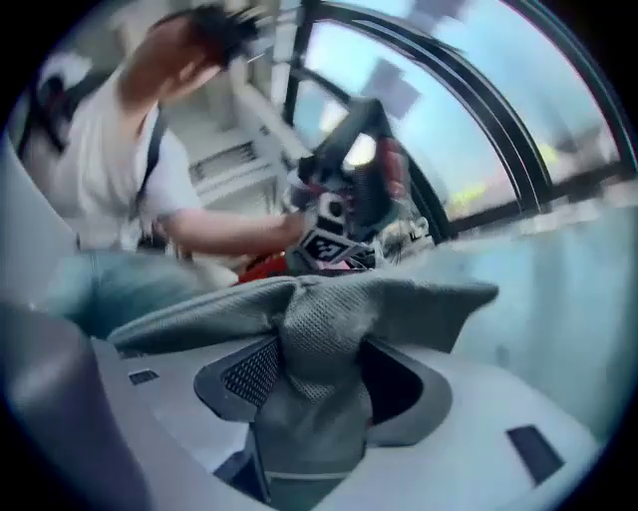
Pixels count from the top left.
Need to know if the spot at pixel (422, 150) is further from the camera than the spot at pixel (237, 128).
Answer:
No
Which lies at the greater depth: the spot at pixel (386, 209) or the spot at pixel (250, 161)? Answer in a sentence.
Answer:
The spot at pixel (250, 161) is the farther one.
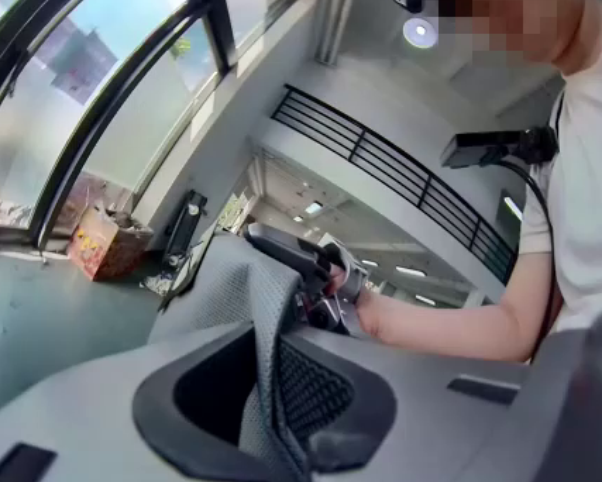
Need to know if the spot at pixel (216, 178) is further from the camera than the spot at pixel (158, 248).
Answer:
Yes
Which lies at the greater depth: the spot at pixel (274, 44) or the spot at pixel (315, 42)? Answer in a sentence.
Answer:
The spot at pixel (315, 42) is the farther one.
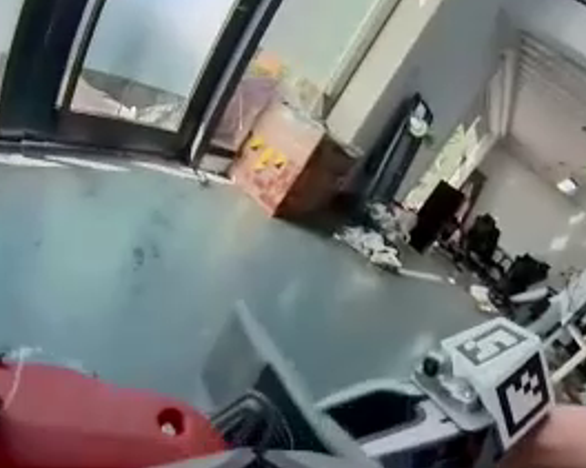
Need to know if the spot at pixel (52, 136) is further from the camera than the spot at pixel (378, 180).
Answer:
No
Which lies at the greater depth: the spot at pixel (480, 245) or the spot at pixel (369, 229)? Answer in a sentence.
Answer:
The spot at pixel (480, 245) is the farther one.
